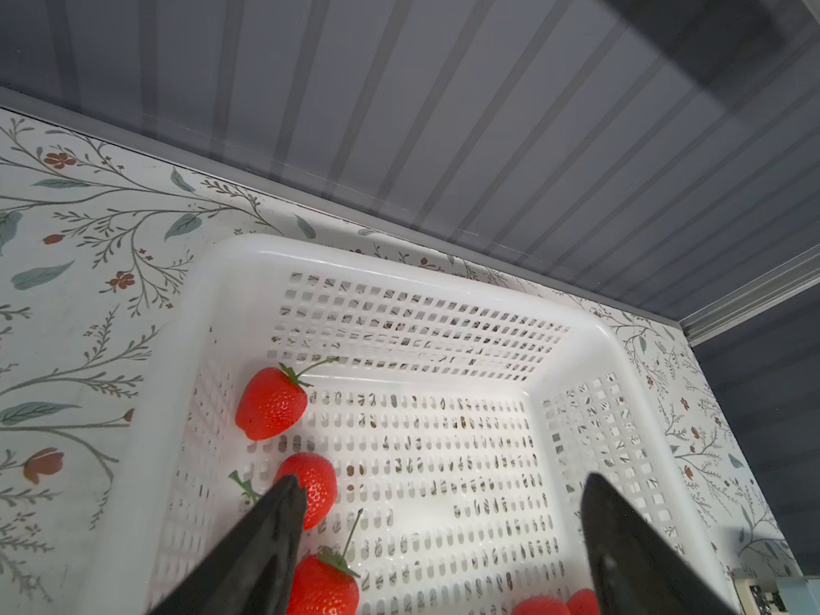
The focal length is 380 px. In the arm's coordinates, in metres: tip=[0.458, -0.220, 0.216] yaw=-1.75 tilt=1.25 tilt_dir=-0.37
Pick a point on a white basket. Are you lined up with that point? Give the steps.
White basket: pixel (250, 257)
Where the gripper would land if it went straight down: (276, 578)
Error right in the picture: about -0.070 m
Error up in the picture: about 0.124 m
Picture right, in the arm's axes = (cos(yaw), sin(yaw)) = (cos(-1.75), sin(-1.75)) = (-0.178, -0.984)
Picture up, in the arm's axes = (-sin(yaw), cos(yaw)) = (0.984, -0.178)
Move = error right * picture right + error up * picture up = -0.070 * (-0.178, -0.984) + 0.124 * (0.984, -0.178) = (0.134, 0.047) m
Target = tip + move = (0.458, -0.220) + (0.134, 0.047) = (0.592, -0.173) m
Distance to move = sqrt(0.134^2 + 0.047^2) = 0.142 m
Lined up (within 0.02 m)? 0.142 >= 0.02, so no
